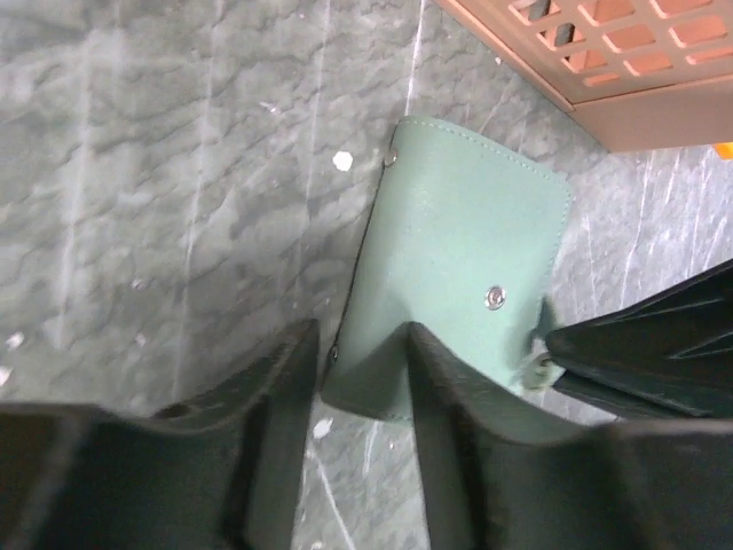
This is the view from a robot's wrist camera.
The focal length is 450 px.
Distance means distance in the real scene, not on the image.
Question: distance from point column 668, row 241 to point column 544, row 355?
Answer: 266 mm

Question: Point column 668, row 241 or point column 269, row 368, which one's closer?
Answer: Point column 269, row 368

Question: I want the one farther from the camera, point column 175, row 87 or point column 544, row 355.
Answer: Point column 544, row 355

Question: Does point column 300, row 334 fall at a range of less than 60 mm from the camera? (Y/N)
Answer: N

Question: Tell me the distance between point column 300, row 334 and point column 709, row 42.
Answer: 180 mm

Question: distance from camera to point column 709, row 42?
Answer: 163 mm

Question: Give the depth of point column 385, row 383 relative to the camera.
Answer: 154 mm

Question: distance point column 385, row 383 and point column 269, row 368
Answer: 63 mm

